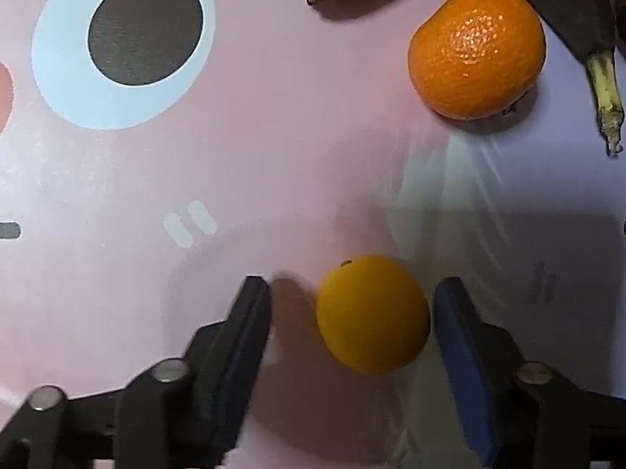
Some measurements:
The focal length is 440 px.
Numbering them 1 and 2 from the right in this photo, which gets number 1, the mandarin at pixel (476, 51) or the small orange at pixel (372, 312)? Answer: The mandarin.
Does moving the small orange at pixel (372, 312) rightward, as the camera sees it, eat into the gap between it and the mandarin at pixel (476, 51)? Answer: Yes.
After a quarter turn clockwise of the image, which of the mandarin at pixel (476, 51) or the small orange at pixel (372, 312) lies closer to the left edge? Answer: The small orange.
